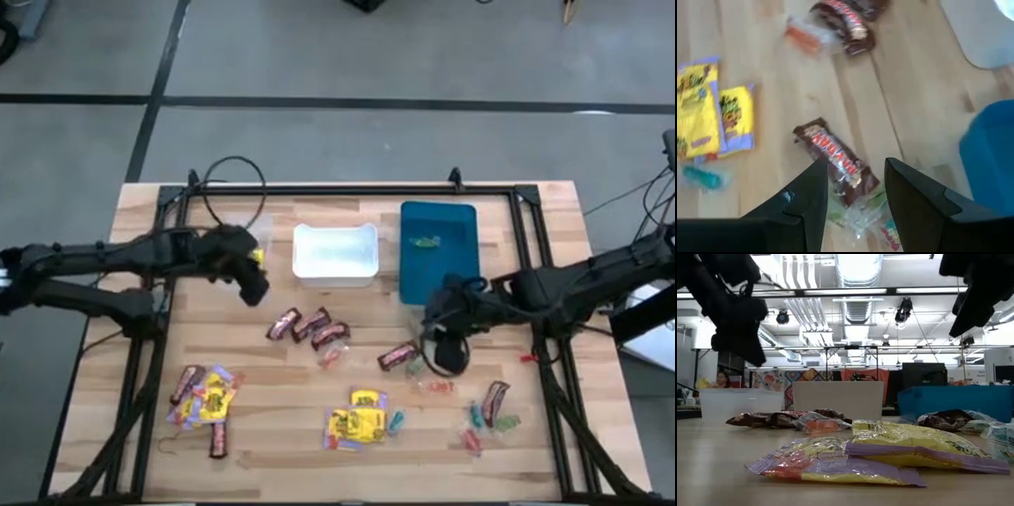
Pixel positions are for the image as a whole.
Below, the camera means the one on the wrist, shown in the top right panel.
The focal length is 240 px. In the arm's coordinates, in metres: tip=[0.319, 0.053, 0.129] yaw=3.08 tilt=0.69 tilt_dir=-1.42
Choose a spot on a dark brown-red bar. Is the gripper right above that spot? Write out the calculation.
Dark brown-red bar: pixel (837, 162)
Where the gripper would land: (873, 189)
Error right in the picture ≈ -0.033 m
Error up in the picture ≈ 0.024 m
Picture right, in the arm's axes = (cos(yaw), sin(yaw)) = (cos(3.08), sin(3.08)) = (-0.998, 0.062)
Picture up, in the arm's axes = (-sin(yaw), cos(yaw)) = (-0.062, -0.998)
Move = error right · picture right + error up · picture up = -0.033 · (-0.998, 0.062) + 0.024 · (-0.062, -0.998) = (0.031, -0.026) m
New position = tip + move = (0.319, 0.053) + (0.031, -0.026) = (0.350, 0.027) m
Length of the move = √(0.031² + (-0.026)²) = 0.040 m
Lined up (within 0.02 m)? 0.040 ≥ 0.02, so no
